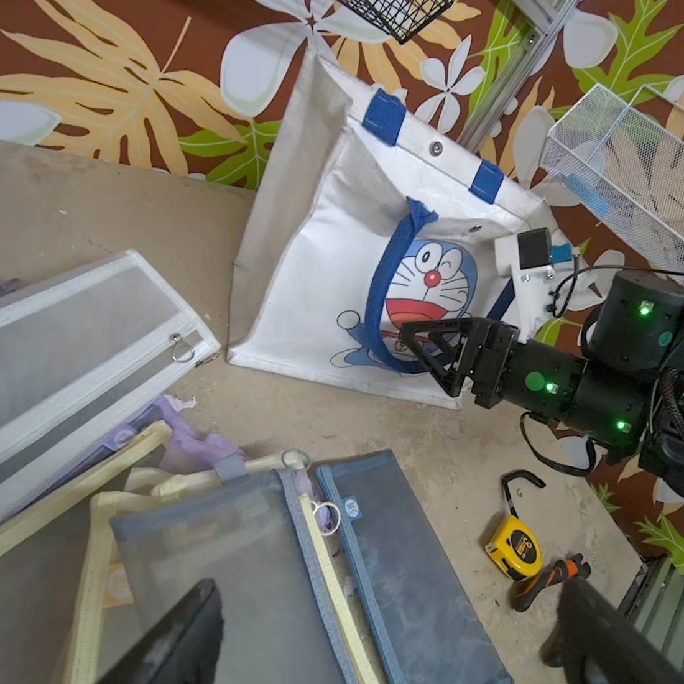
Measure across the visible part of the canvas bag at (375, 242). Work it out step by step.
Physical size ≈ 25.4 cm
Edge pixels: (255, 201), (503, 287)
Size in pixels = √((503 − 255)² + (287 − 201)²) = 262 px
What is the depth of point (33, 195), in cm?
40.4
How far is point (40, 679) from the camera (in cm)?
22.4
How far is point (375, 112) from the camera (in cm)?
39.0
